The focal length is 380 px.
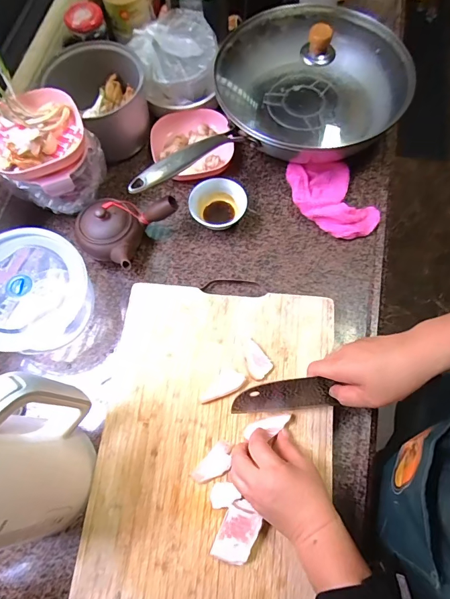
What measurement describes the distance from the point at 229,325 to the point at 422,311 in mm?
1141

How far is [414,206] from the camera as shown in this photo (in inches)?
62.73

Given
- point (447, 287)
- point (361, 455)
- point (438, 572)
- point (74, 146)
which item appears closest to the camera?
point (438, 572)

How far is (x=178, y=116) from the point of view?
2.339 feet

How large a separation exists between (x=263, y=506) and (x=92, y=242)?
445mm

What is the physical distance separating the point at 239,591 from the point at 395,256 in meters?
1.356

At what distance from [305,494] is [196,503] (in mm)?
154

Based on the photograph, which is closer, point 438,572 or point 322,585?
point 438,572

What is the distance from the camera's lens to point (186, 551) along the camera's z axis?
1.465 ft

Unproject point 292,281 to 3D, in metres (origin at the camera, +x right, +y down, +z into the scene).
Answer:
(0.110, -0.027, 0.608)

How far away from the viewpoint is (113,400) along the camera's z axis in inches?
21.25

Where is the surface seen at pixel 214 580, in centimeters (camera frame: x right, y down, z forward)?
(-1.2, 34.2, 43.2)

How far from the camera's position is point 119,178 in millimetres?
703

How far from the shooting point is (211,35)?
2.241ft

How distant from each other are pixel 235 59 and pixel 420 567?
929 millimetres

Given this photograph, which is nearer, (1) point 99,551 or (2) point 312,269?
(1) point 99,551

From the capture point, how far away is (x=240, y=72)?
0.858 m

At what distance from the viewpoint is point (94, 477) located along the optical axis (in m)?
0.484

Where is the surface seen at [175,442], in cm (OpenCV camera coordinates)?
(-6.7, 19.6, 49.9)

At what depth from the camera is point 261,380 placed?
51.7 centimetres

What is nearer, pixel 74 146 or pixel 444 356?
pixel 444 356

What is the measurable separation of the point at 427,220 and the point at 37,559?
169.2 cm

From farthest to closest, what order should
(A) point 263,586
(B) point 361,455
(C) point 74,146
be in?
(C) point 74,146, (B) point 361,455, (A) point 263,586
